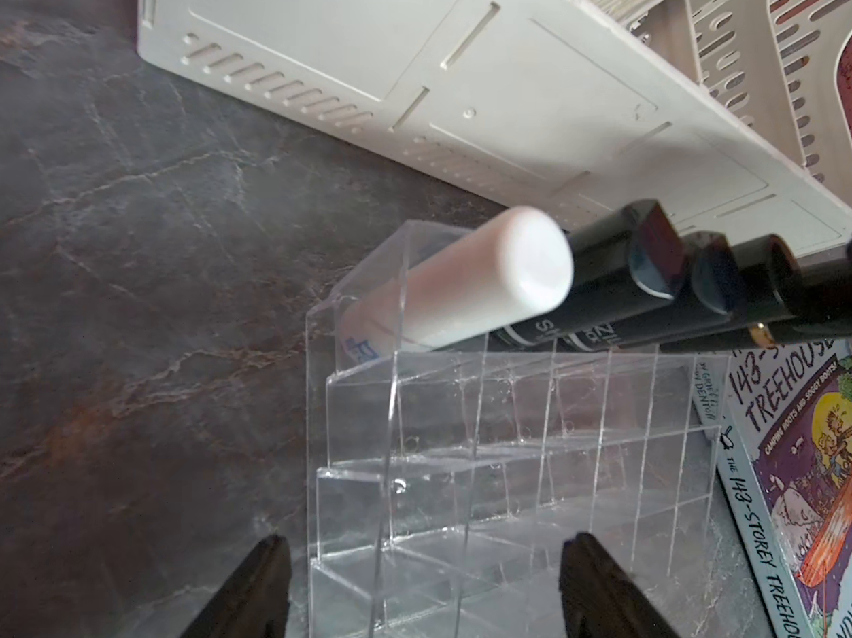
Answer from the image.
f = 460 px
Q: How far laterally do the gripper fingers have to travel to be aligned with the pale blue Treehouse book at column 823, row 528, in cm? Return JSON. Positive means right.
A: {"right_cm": 22.9}
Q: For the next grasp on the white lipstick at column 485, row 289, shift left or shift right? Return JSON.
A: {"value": "right"}
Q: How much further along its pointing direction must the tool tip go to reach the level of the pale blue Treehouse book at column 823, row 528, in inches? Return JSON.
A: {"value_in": 4.6}
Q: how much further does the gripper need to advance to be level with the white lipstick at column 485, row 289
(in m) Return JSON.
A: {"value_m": 0.010}
